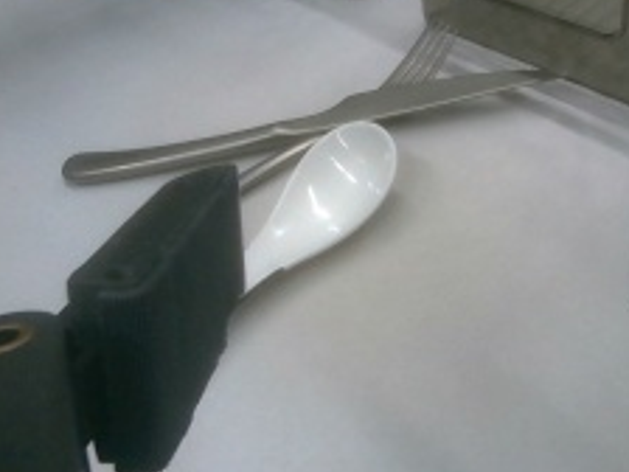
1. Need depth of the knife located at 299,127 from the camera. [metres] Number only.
0.273
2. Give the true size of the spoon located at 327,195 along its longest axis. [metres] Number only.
0.067
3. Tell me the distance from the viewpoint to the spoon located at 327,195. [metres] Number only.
0.239
